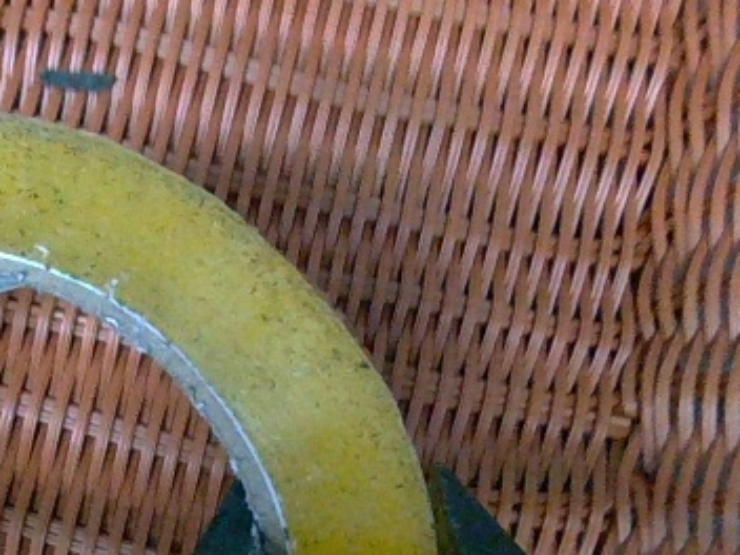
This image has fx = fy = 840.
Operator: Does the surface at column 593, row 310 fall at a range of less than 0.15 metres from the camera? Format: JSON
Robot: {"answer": false}
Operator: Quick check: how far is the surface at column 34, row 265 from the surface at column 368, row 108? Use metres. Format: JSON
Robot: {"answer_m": 0.119}
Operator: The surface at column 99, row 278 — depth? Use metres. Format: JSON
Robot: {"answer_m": 0.081}
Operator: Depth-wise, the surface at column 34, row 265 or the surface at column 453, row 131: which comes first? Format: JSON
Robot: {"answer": "surface at column 34, row 265"}
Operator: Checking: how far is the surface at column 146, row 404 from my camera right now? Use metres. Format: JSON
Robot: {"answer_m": 0.171}
